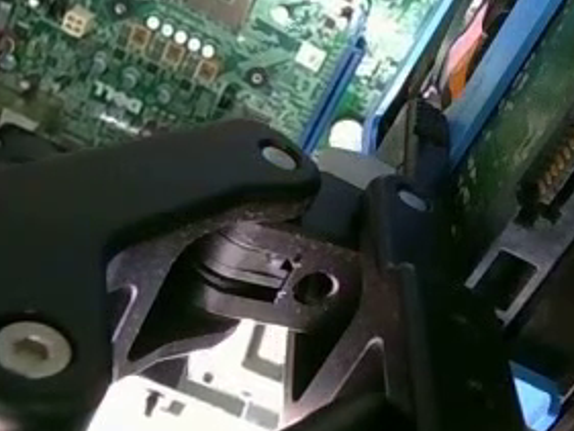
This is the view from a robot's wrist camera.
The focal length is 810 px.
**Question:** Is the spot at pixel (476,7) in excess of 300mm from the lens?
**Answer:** No.

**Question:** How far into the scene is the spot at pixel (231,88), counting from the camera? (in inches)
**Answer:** Close to 17.3in.

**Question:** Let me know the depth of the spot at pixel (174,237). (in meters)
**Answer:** 0.097m.

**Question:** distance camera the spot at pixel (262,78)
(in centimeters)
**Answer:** That's 43.5cm.

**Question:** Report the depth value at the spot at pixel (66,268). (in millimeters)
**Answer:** Estimated at 82mm.

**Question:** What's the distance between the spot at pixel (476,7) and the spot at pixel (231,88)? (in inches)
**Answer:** About 10.3in apart.

